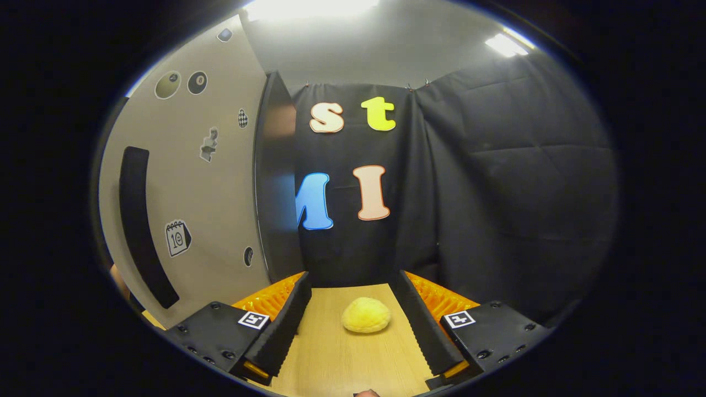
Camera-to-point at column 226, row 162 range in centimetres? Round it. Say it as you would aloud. twenty-four centimetres
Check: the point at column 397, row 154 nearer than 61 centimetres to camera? no
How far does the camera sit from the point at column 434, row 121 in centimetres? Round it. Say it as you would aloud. eighty-one centimetres
